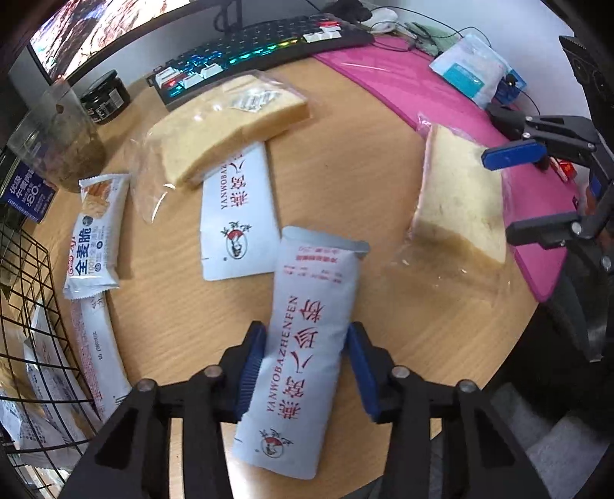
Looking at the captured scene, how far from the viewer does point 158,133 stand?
0.467 feet

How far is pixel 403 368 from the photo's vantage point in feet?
0.249

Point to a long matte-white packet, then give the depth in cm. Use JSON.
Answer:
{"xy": [307, 337], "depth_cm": 11.3}

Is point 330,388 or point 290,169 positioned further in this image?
point 290,169

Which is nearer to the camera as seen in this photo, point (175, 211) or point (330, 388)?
point (330, 388)

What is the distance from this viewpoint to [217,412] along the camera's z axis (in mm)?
61

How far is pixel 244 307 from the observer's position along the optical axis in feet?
0.434

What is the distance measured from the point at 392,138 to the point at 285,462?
0.245 metres

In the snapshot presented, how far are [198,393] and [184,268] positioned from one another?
0.095 meters

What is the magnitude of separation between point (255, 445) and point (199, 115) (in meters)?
0.224

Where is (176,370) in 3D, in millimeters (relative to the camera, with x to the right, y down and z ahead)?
(-79, 69, 119)

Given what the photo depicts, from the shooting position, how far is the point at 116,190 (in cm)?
14.2

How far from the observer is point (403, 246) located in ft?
0.471

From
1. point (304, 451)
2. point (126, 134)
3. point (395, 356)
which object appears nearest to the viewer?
point (304, 451)

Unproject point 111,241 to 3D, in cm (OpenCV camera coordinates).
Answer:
(-14.2, -1.4, 12.9)

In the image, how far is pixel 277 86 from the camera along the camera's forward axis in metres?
0.151

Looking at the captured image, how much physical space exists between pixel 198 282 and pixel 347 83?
0.813 ft

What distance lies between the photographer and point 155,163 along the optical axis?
168 millimetres
